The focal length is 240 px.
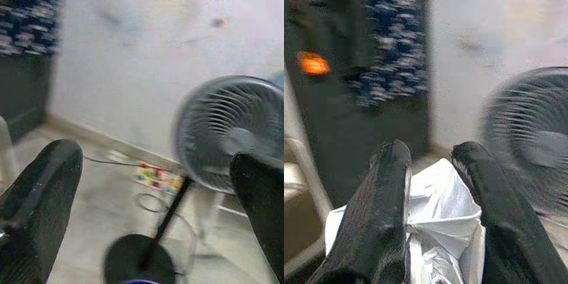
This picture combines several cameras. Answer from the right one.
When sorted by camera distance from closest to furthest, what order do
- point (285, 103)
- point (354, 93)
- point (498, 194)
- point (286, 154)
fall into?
point (498, 194), point (286, 154), point (285, 103), point (354, 93)

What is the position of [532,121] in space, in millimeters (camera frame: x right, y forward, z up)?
(188, 436, 36)

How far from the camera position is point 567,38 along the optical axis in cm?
97.7

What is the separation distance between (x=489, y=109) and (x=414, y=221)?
1.389 feet

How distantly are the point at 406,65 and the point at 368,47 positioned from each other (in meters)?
0.26

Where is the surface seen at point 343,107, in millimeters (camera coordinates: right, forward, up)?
(-349, 995, 146)

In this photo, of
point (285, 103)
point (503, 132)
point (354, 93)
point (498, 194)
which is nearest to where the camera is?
point (498, 194)

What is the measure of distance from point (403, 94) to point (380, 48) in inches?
9.47

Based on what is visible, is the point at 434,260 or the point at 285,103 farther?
the point at 285,103

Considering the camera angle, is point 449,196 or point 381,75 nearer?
point 449,196

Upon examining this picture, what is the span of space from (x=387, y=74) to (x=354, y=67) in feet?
0.63

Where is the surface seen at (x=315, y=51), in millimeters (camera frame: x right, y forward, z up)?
(-403, 850, 331)

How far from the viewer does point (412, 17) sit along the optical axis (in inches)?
41.32

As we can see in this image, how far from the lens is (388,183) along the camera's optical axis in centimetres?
6.8

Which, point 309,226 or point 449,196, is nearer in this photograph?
point 449,196

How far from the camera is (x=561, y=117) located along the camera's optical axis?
1.348 ft

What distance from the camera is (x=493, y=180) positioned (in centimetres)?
7.3

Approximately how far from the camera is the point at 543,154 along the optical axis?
43.2 cm

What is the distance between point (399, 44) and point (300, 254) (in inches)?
36.22

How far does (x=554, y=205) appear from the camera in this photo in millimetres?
440

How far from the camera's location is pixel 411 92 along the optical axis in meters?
1.17

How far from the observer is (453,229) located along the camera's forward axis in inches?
2.68

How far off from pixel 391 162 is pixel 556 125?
0.41m
